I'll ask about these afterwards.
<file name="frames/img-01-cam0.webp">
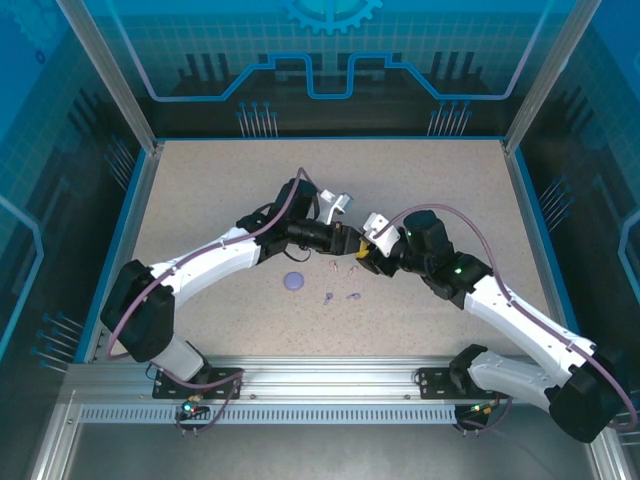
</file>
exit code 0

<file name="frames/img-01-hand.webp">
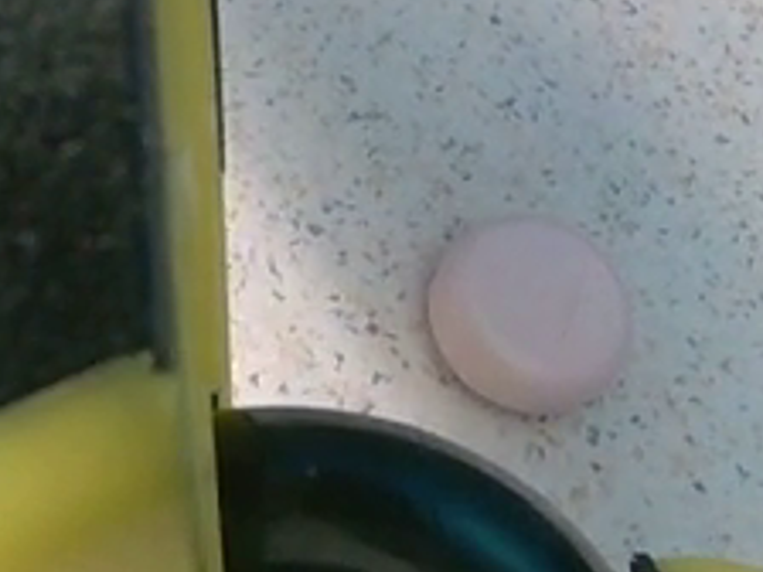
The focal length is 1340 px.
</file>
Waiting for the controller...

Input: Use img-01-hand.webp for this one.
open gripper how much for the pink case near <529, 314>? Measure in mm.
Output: I'd say 48 millimeters.
